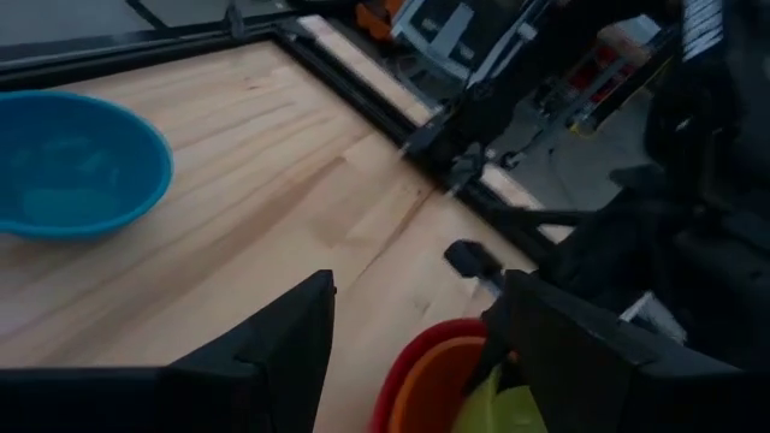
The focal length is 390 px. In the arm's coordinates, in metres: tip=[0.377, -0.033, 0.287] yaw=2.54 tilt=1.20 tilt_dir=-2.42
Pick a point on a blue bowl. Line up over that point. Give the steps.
Blue bowl: at (87, 161)
Spot straight below the gripper: below the image
Gap right in the image ≈ -0.183 m
Gap up in the image ≈ 0.231 m
Image right, in the arm's axes = (cos(yaw), sin(yaw)) = (cos(2.54), sin(2.54)) = (-0.824, 0.566)
Image up, in the arm's axes = (-sin(yaw), cos(yaw)) = (-0.566, -0.824)
Move = gap right · image right + gap up · image up = -0.183 · (-0.824, 0.566) + 0.231 · (-0.566, -0.824) = (0.020, -0.294) m
New position = tip + move = (0.377, -0.033) + (0.020, -0.294) = (0.397, -0.327) m
Distance to move = √(0.020² + (-0.294)²) = 0.295 m
Lined up before moving (within 0.02 m)? 0.295 ≥ 0.02, so no
